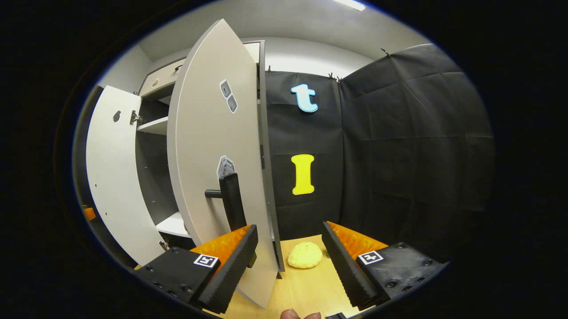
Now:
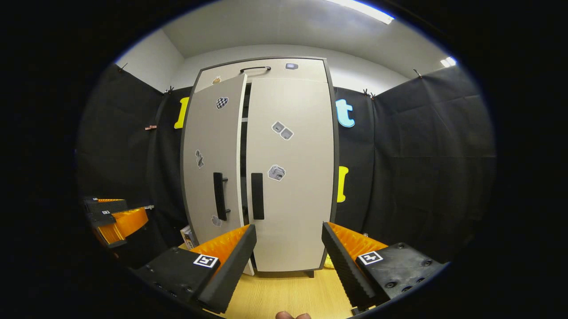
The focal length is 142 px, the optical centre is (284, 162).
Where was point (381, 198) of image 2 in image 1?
[355, 186]
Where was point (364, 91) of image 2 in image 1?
[330, 75]
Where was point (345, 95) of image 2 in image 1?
[307, 80]
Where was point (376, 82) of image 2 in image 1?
[344, 66]
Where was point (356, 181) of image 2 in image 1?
[325, 170]
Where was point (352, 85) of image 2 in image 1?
[317, 70]
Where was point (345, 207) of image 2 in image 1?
[314, 199]
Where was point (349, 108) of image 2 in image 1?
[312, 92]
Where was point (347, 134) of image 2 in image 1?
[310, 119]
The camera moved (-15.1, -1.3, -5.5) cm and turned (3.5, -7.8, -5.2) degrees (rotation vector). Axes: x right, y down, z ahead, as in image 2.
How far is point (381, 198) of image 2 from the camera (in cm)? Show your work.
Match in image 1: (355, 186)
Lens distortion: too large to triangulate
Depth by eye ≈ 94.4 cm
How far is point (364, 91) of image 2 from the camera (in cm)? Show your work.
Match in image 1: (330, 75)
Lens distortion: too large to triangulate
Depth by eye ≈ 109.1 cm
